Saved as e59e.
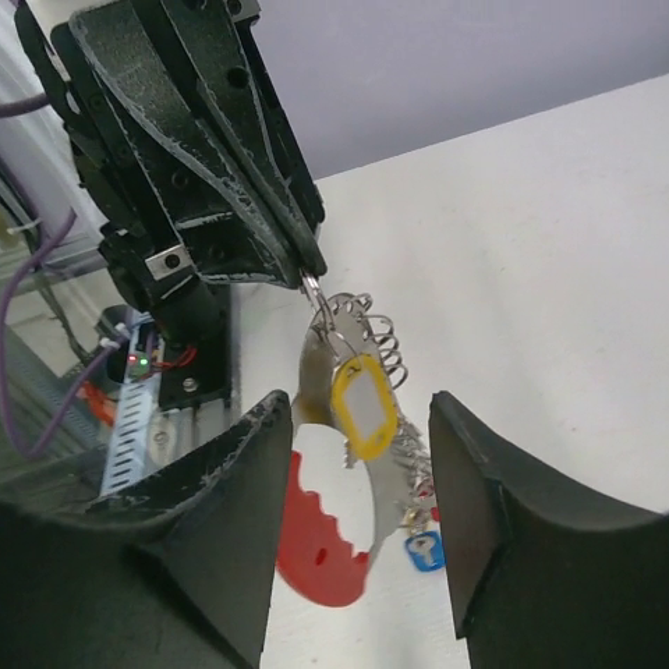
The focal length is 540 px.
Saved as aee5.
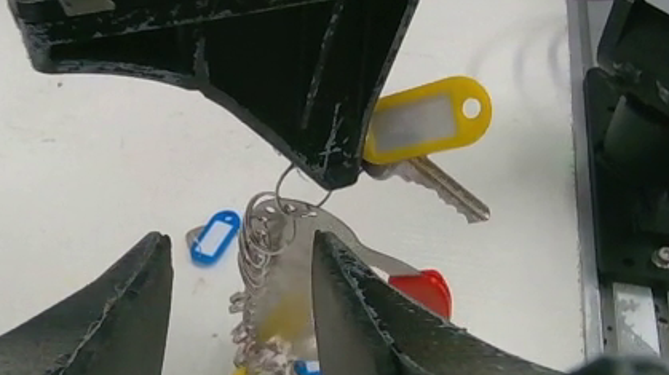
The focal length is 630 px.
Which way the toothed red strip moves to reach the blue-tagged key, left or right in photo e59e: right.
